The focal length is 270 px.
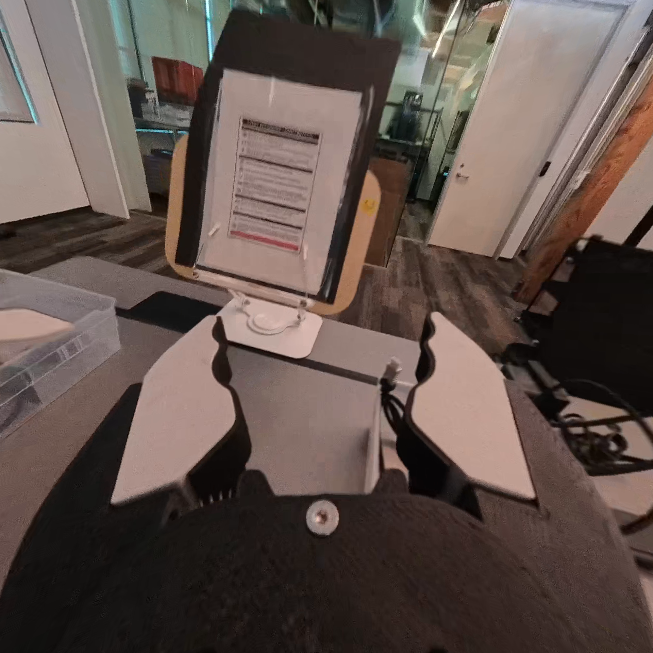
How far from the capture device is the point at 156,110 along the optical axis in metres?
2.770

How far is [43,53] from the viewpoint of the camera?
2223 millimetres

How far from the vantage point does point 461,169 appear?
3.331 metres

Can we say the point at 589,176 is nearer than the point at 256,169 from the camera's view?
No

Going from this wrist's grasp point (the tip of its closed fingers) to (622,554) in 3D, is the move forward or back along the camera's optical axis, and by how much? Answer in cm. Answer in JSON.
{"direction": "back", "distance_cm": 9.6}

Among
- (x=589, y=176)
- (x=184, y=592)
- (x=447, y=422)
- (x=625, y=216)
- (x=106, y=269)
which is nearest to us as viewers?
(x=184, y=592)

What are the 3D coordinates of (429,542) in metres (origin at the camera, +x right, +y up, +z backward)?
(0.018, -0.037, -0.047)

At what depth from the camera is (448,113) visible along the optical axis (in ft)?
13.539

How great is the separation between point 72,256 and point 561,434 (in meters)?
2.978

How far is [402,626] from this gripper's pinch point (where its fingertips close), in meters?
0.118

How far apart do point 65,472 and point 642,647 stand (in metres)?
0.107

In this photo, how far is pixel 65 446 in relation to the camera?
34.4cm

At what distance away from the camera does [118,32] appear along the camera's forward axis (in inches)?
111.22

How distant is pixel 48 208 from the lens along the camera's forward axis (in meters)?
2.532

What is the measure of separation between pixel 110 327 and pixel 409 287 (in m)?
2.474

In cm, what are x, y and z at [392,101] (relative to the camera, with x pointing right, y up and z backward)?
(118.9, 401.8, -490.1)

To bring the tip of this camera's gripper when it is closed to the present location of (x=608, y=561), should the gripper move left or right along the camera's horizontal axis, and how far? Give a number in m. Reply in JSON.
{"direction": "right", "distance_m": 0.050}

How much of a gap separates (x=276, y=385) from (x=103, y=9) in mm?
3713

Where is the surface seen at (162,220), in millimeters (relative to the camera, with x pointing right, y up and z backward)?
(-1809, 1164, -3020)

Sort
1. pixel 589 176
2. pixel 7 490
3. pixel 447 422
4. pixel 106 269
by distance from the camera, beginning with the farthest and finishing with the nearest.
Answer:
pixel 589 176, pixel 106 269, pixel 7 490, pixel 447 422

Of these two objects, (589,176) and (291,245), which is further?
(589,176)

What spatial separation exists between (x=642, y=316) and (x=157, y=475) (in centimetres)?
104.3

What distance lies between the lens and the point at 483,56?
2.953 metres

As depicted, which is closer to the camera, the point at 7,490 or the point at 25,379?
the point at 7,490

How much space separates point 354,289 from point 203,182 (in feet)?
0.976

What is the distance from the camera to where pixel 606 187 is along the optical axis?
2.086m

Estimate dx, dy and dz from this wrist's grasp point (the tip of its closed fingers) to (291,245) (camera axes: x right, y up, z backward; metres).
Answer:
(-0.055, 0.123, -0.298)
